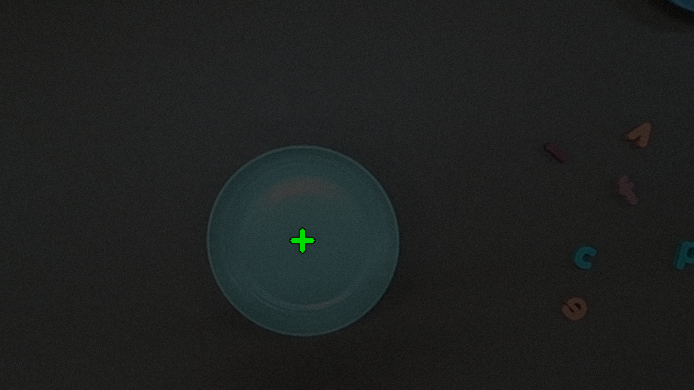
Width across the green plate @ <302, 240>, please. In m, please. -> Around 0.198 m.
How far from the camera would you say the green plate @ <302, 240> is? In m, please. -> Around 0.559 m.
